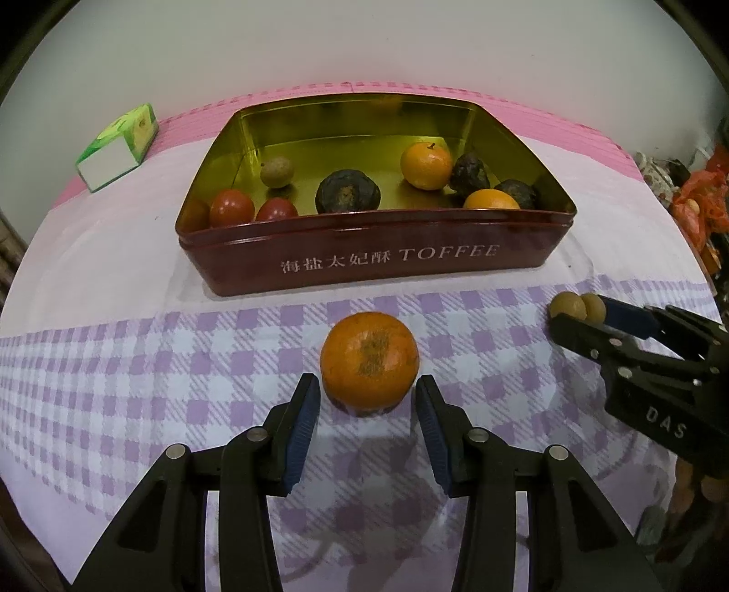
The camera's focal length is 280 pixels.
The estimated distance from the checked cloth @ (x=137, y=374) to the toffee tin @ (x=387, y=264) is 16.2 cm.
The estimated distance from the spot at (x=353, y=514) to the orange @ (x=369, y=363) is 7.1 cm.
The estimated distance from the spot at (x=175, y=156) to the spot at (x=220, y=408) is 30.1 cm.
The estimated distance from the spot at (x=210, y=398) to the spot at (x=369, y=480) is 8.7 cm.
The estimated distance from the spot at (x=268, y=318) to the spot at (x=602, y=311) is 20.4 cm.
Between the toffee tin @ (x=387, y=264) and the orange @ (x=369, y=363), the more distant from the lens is the toffee tin.
